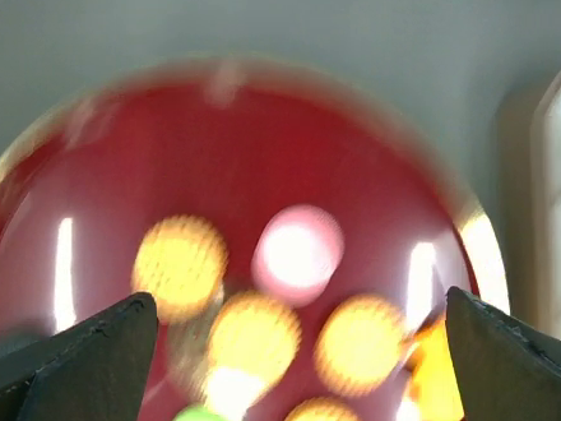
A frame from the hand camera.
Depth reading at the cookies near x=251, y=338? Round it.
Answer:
27 centimetres
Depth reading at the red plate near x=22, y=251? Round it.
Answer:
28 centimetres
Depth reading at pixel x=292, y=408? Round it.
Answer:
28 centimetres
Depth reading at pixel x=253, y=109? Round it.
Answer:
28 centimetres
